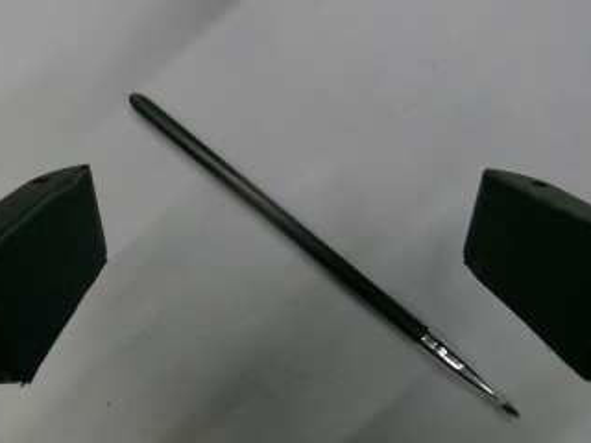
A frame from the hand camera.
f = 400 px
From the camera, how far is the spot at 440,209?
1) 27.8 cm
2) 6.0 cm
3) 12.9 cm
3
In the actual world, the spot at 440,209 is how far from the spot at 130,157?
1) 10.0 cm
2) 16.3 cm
1
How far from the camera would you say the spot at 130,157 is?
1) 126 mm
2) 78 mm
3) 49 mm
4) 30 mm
1
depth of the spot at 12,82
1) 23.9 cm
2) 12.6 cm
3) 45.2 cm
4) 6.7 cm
2
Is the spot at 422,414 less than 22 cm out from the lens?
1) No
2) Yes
2
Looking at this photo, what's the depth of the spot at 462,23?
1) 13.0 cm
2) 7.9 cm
1
